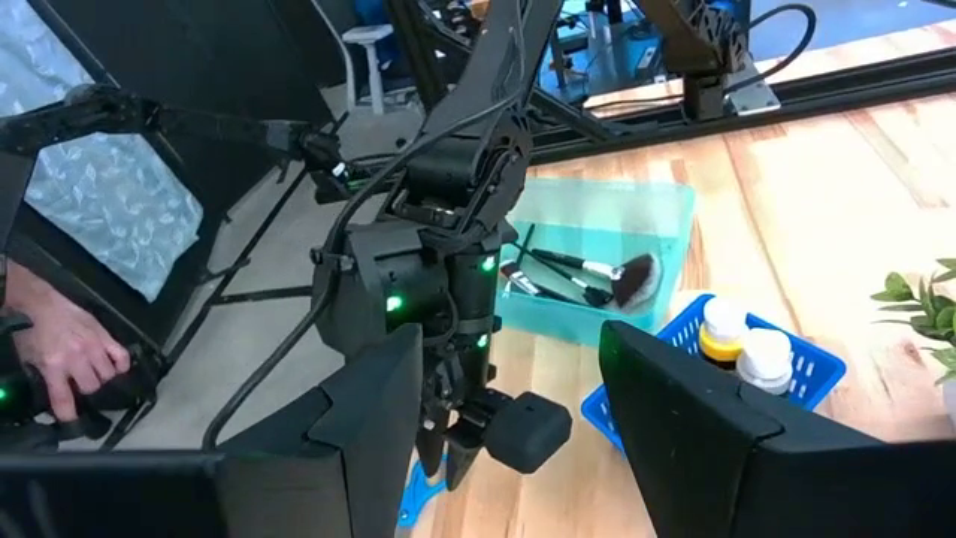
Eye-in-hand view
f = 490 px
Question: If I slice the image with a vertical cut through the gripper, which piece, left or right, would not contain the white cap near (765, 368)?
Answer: left

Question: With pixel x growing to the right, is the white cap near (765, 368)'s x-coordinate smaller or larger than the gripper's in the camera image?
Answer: larger

